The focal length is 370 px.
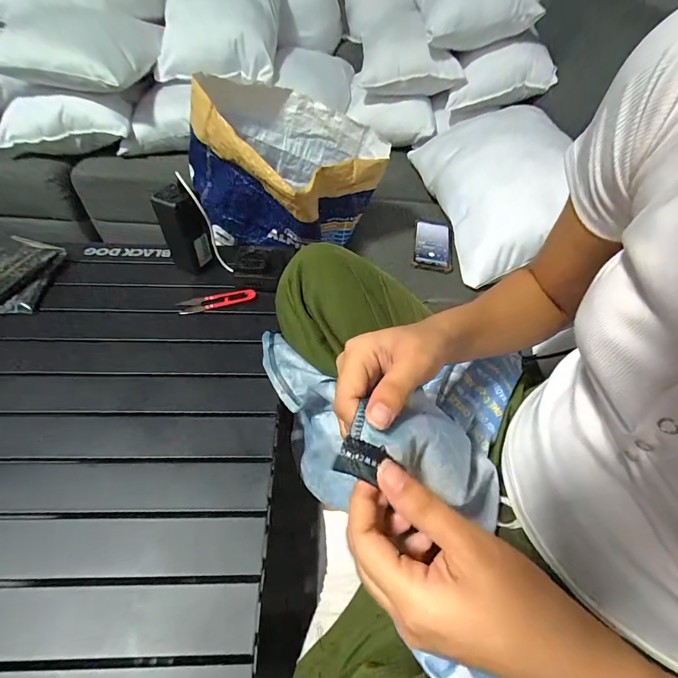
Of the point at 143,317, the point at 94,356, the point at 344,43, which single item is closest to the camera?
the point at 94,356

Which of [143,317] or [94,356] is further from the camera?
[143,317]

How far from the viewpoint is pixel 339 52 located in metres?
1.20

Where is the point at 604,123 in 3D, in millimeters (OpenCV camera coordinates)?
(167, -135, 231)

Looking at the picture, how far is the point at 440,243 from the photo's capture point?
0.76 meters

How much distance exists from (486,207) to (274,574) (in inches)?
30.59

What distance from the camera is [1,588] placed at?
0.34 metres

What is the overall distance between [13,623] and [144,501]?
5.11 inches

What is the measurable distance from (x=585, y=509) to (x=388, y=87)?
1.02 m

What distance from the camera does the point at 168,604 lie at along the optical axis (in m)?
0.34

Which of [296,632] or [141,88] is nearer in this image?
[296,632]

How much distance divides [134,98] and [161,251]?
52.5cm

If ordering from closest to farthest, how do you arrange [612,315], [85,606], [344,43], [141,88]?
[612,315] → [85,606] → [141,88] → [344,43]

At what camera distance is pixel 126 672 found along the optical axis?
1.006ft

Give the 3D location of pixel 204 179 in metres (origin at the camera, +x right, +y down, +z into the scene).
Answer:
(-0.236, -0.280, 0.643)

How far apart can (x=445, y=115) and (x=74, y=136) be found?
937 mm

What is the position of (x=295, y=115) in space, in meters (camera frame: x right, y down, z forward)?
(-0.081, -0.420, 0.689)

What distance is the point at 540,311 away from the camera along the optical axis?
1.199 ft

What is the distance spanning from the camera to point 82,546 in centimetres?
36.3

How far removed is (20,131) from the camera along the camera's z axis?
0.92 m

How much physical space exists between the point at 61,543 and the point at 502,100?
3.947ft

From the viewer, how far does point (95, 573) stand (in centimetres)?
35.0

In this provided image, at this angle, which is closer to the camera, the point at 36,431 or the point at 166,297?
the point at 36,431
